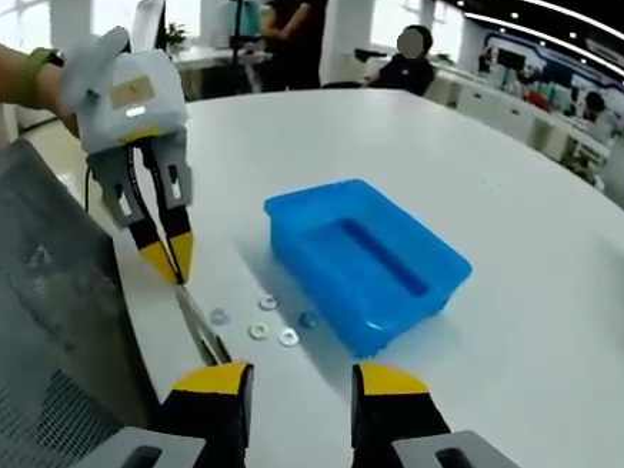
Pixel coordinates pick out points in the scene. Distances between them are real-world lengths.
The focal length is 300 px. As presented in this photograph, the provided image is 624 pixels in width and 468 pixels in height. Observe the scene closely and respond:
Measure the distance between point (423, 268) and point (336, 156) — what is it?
298mm

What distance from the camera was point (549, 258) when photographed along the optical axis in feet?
1.121

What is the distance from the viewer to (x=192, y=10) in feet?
9.903

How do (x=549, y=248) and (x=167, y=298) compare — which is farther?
(x=549, y=248)

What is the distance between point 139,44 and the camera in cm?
70.7

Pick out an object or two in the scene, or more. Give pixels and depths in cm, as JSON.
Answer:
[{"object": "tweezers", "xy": [204, 334], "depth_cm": 22.0}, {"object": "washers", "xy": [289, 337], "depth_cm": 22.9}, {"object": "container", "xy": [367, 258], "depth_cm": 30.7}]

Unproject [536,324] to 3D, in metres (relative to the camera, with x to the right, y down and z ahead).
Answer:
(0.243, 0.101, 0.250)

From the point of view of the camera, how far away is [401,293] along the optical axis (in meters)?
0.274

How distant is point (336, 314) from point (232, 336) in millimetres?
83

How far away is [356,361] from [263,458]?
0.102 m

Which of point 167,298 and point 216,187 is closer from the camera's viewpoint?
point 167,298

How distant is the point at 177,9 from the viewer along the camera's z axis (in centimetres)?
290.1

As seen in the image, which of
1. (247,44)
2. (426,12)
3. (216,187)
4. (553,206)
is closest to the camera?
(216,187)

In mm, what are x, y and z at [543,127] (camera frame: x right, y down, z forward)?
(2185, -953, 2081)

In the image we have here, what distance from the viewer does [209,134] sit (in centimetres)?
54.6

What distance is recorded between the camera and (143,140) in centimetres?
19.7

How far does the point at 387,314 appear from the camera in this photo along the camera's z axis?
0.253m

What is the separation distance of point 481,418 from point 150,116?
311 mm
